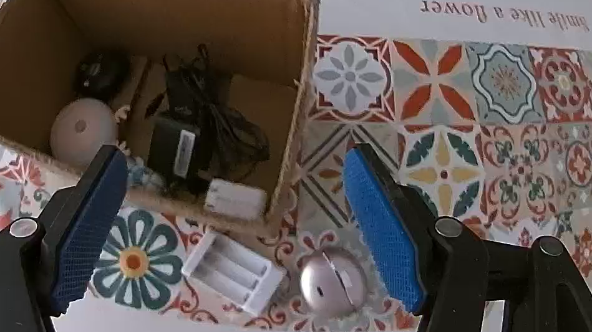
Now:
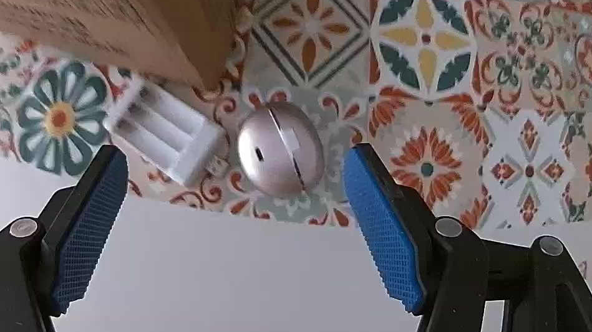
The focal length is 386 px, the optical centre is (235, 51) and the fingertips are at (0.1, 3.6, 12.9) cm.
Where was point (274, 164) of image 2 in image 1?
[332, 297]
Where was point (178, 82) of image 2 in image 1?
[241, 231]
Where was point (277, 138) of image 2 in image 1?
[334, 277]
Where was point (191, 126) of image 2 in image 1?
[259, 269]
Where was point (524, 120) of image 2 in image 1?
[521, 229]
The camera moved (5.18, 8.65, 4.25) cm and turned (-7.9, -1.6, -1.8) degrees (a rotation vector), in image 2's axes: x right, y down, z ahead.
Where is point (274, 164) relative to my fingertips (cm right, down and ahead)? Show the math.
Match in image 1: (332, 297)
Lens distortion: too large to triangulate
Estimated depth ≈ 21.8 cm
Right of the camera ≈ 2.3 cm
Down from the camera ≈ 6.6 cm
Offset = (right, down, depth) - fingertips = (2.3, 6.6, 21.8) - (0.1, 3.6, 12.9) = (2.2, 3.0, 8.9) cm
Between the fingers? no
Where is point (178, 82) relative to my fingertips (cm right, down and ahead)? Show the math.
Match in image 1: (241, 231)
Lens distortion: too large to triangulate
Estimated depth ≈ 26.6 cm
Right of the camera = (x - centre x) · depth / focal length = (178 - 235) · 26.6 / 386 = -3.9 cm
Down from the camera = (y - centre y) · depth / focal length = (82 - 51) · 26.6 / 386 = 2.1 cm
Offset = (right, down, depth) - fingertips = (-3.9, 2.1, 26.6) - (0.1, 3.6, 12.9) = (-4.0, -1.5, 13.7) cm
Between the fingers? no
